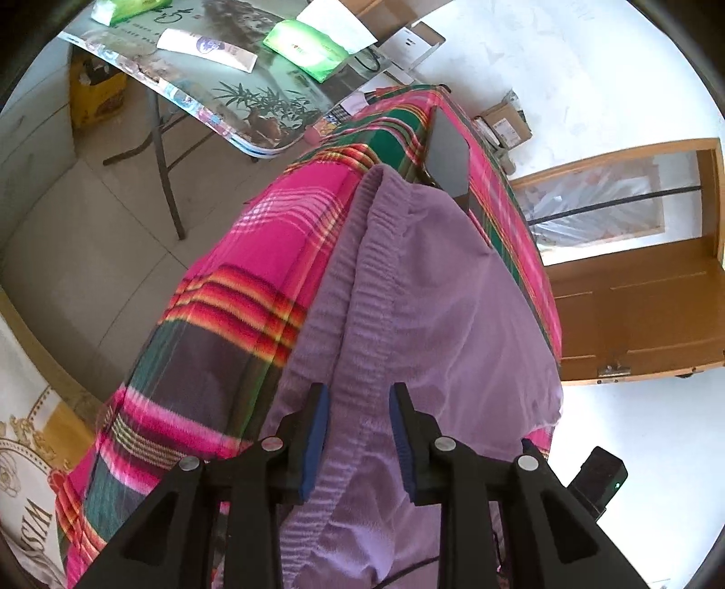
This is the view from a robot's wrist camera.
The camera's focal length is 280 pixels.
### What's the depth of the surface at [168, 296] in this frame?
25in

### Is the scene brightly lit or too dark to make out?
The scene is well lit, and the objects are easy to make out.

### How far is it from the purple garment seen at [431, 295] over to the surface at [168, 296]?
29in

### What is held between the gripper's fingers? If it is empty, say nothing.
Nothing

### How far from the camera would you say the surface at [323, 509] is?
4in

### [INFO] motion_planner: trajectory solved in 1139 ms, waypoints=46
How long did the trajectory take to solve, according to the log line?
1139 ms

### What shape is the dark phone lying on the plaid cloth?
Rectangular

